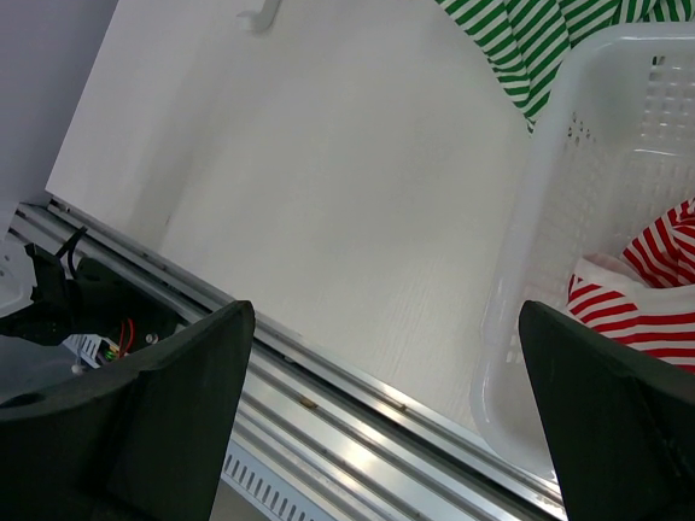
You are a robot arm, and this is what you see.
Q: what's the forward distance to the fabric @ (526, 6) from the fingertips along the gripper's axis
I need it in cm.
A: 24.9 cm.
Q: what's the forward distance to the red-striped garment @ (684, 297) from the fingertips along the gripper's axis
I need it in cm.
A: 5.1 cm.
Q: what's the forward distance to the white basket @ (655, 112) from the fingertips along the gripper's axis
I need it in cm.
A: 19.3 cm.
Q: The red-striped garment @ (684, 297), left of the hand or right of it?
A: Right.
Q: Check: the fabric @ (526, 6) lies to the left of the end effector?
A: Nope.
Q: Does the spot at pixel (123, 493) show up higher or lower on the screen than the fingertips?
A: Lower.
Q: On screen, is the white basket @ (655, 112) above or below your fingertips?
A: Above.
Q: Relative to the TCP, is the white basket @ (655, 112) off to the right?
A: Yep.
